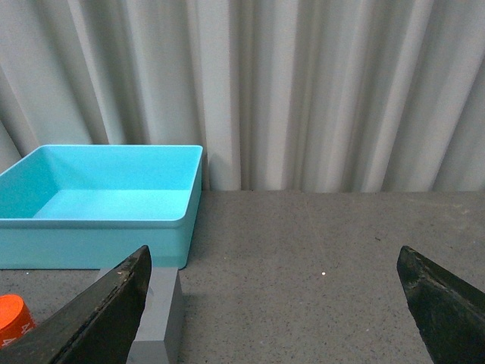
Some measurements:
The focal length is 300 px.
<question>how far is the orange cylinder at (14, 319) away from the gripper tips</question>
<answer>31.1 cm.</answer>
